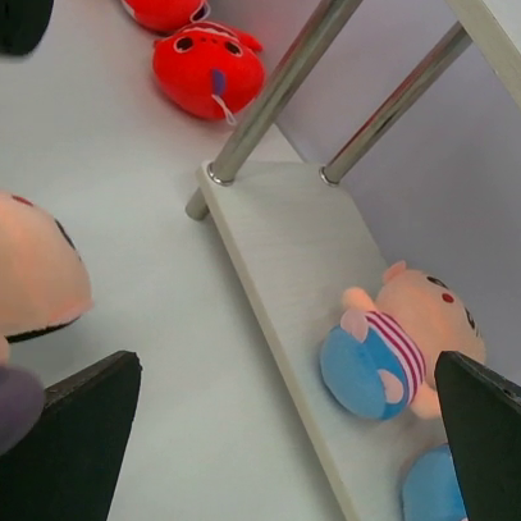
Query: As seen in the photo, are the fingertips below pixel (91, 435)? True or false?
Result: False.
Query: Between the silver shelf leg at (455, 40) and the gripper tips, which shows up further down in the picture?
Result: The gripper tips.
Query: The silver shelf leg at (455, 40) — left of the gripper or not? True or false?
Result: False.
